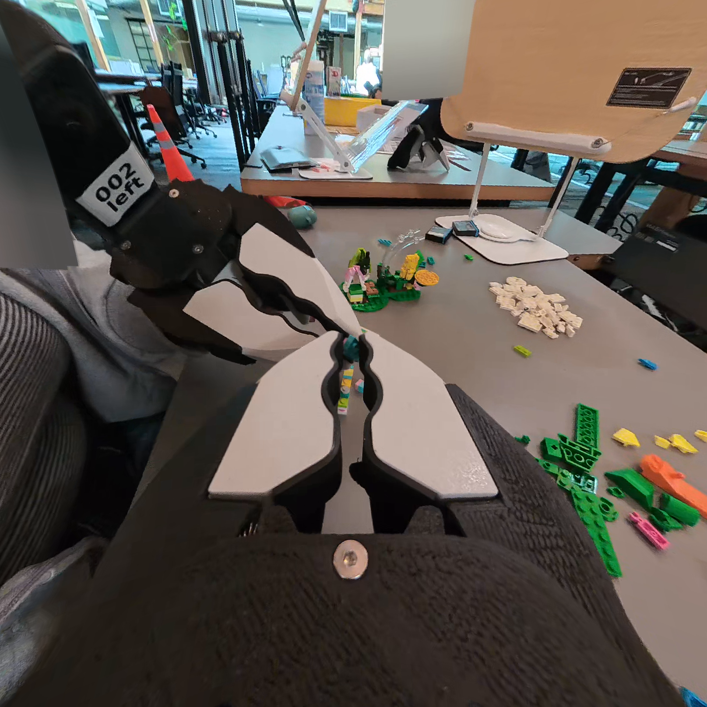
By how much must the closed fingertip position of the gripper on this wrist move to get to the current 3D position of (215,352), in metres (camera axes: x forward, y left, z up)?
(0.013, 0.073, -0.008)

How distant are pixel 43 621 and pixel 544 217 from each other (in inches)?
36.43

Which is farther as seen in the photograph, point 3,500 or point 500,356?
point 500,356

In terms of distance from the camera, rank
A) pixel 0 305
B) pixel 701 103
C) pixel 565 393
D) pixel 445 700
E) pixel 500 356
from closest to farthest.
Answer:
1. pixel 445 700
2. pixel 0 305
3. pixel 565 393
4. pixel 500 356
5. pixel 701 103

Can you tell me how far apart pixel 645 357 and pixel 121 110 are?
5.006 m

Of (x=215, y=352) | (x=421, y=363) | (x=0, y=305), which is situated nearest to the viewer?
(x=421, y=363)

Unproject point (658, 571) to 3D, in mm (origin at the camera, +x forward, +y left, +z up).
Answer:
(183, -188, -134)

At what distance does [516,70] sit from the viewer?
454 mm

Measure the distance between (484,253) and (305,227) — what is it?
33.2 cm

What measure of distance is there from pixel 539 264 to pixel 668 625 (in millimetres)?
472

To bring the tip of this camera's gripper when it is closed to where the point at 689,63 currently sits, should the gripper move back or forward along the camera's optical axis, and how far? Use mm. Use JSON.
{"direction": "forward", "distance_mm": 212}

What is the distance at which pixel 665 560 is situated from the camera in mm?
188

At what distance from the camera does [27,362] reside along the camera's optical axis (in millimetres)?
186

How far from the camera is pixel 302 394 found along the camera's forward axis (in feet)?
0.298

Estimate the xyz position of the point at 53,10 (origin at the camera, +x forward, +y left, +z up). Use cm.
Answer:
(392.9, 396.8, 453.9)

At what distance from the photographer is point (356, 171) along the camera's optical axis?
70.5 cm

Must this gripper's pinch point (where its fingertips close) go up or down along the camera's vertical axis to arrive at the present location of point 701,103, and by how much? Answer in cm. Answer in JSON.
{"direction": "up", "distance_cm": 235.2}

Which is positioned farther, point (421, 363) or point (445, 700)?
point (421, 363)

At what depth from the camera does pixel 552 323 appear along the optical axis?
0.361m

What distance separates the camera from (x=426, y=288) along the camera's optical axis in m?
0.424

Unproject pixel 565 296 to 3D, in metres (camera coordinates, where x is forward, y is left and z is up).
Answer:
(0.427, -0.305, 0.082)

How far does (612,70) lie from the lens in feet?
1.296

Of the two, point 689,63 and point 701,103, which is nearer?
point 689,63

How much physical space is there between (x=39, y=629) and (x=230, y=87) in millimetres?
1255

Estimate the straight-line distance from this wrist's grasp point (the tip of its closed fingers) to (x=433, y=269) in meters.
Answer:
0.370

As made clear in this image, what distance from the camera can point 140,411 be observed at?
0.321 meters

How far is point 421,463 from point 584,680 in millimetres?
38
